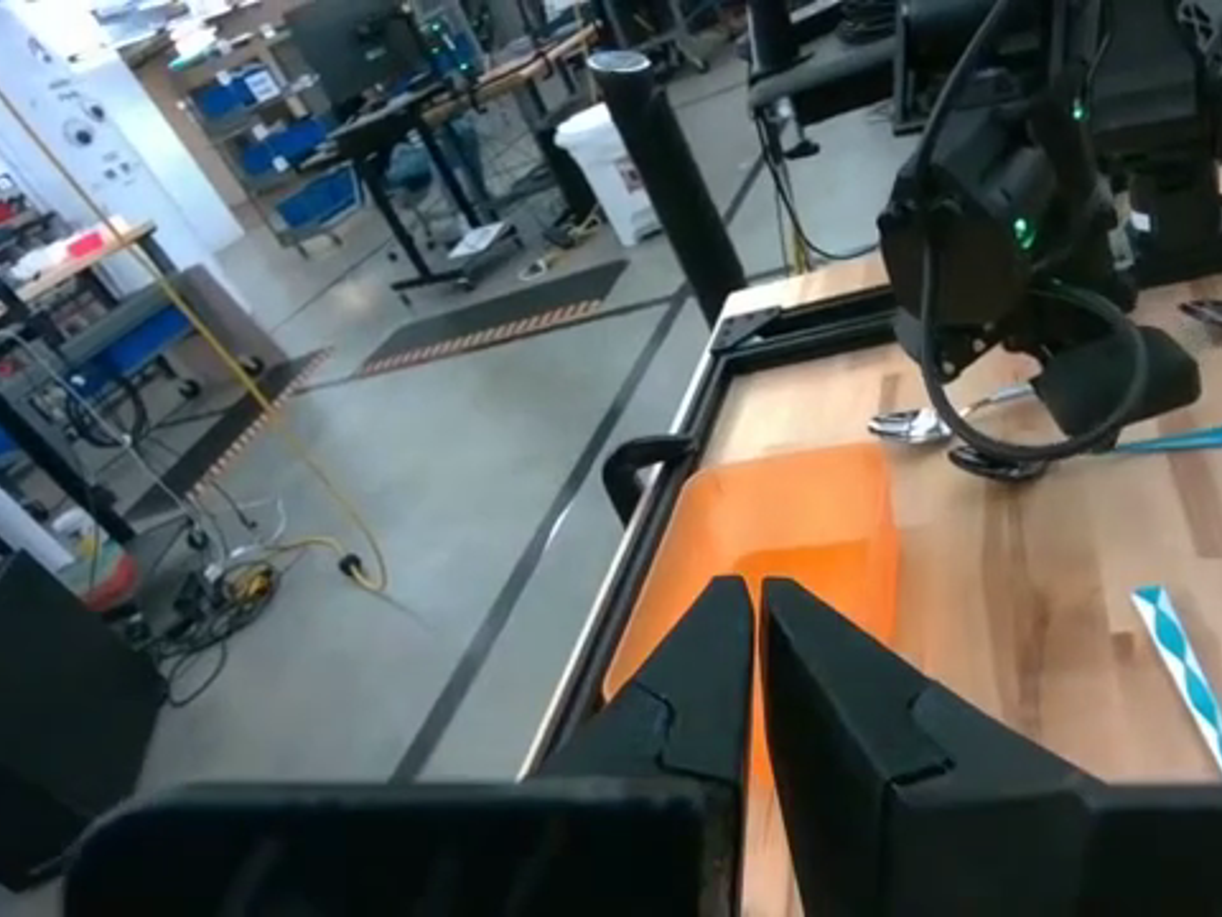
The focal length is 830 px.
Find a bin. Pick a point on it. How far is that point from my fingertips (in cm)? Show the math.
Where the fingertips would meet: at (756, 610), depth ≈ 11.0 cm
Bin: at (589, 138), depth ≈ 369.7 cm
Forward = object depth − fingertip depth = 369.7 − 11.0 = 358.7 cm
Right of the fingertips ≈ -41.5 cm
Down from the fingertips ≈ -148.9 cm
Total distance = √(forward² + right² + down²) = √(358.7² + (-41.5)² + (-148.9)²) = 390.6 cm
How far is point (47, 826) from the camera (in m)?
1.904
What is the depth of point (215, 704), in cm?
229.5
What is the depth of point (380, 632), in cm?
226.5
